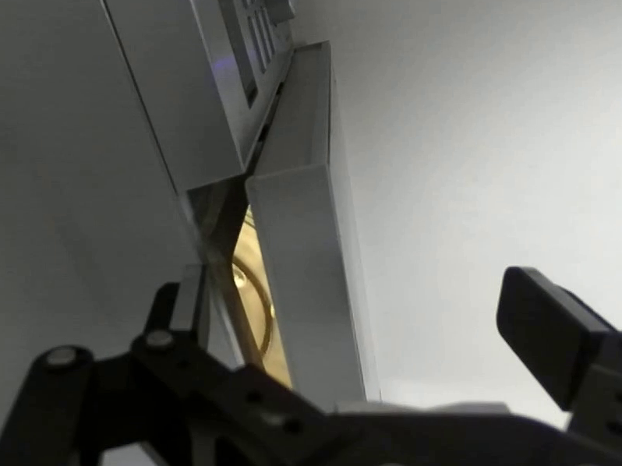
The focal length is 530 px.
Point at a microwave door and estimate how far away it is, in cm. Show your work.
Location: (305, 274)
Edges: (257, 233), (338, 224)
Span in pixels = sqrt((338 - 257)^2 + (233 - 224)^2) = 81 px
Actual span: about 2.6 cm
Depth = focal length * actual span / span in pixels = 530 * 2.6 / 81 = 17.0 cm
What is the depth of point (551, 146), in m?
0.397
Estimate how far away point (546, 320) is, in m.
0.138
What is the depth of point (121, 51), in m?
0.150
